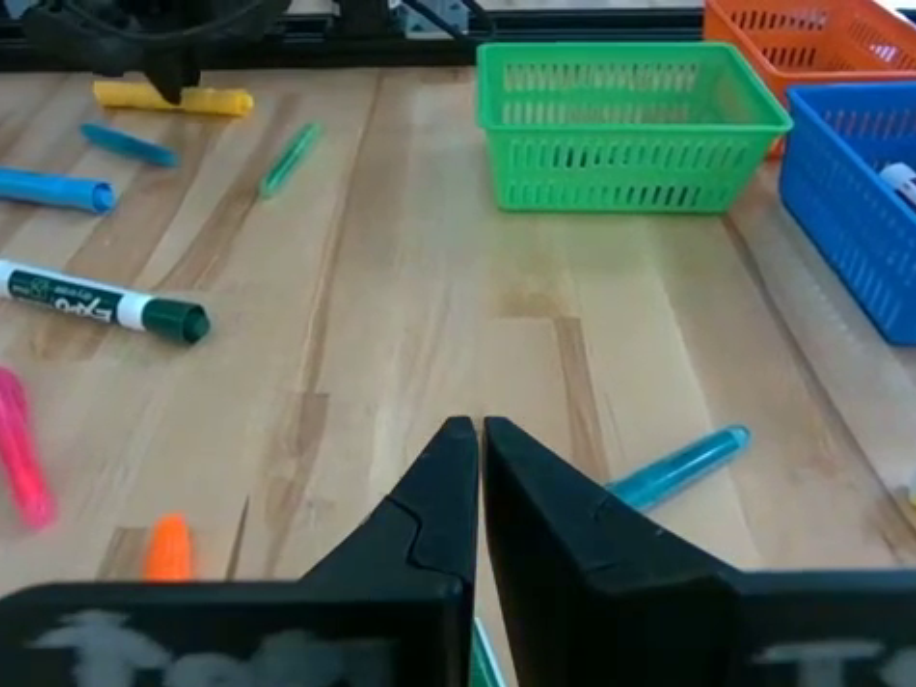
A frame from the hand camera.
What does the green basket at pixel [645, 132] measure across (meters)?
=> Around 0.145 meters across.
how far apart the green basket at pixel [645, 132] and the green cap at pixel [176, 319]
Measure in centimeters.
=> The distance is about 23.6 centimeters.
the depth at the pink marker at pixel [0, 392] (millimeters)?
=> Approximately 252 millimeters.
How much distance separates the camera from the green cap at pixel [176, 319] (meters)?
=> Looks like 0.274 meters.
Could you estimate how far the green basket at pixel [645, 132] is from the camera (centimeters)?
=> Roughly 30.4 centimeters from the viewpoint.
